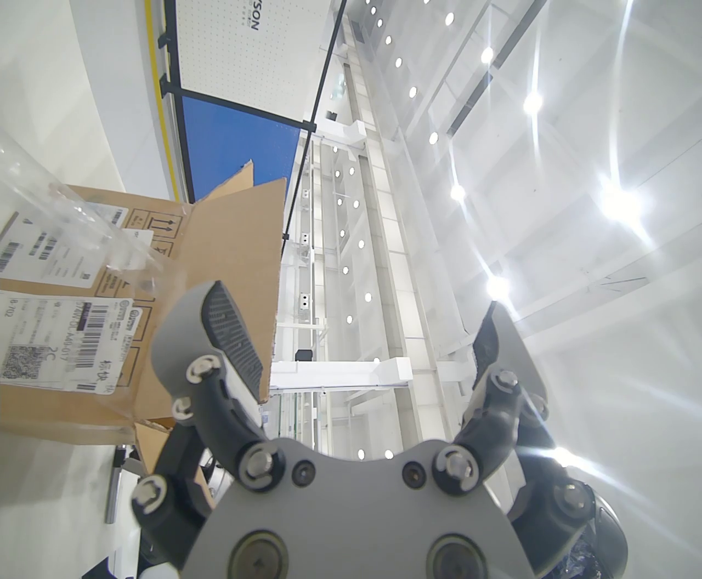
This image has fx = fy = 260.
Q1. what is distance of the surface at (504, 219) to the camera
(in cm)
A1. Roughly 419.3 centimeters.

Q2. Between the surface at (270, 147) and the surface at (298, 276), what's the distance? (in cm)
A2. Roughly 491.4 centimeters.

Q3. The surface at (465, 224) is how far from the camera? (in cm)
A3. Roughly 472.5 centimeters.

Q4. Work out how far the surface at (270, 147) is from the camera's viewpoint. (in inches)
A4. Roughly 88.9 inches.

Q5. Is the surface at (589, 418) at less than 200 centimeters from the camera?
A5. No.

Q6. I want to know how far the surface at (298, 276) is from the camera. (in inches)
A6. Roughly 276.3 inches.

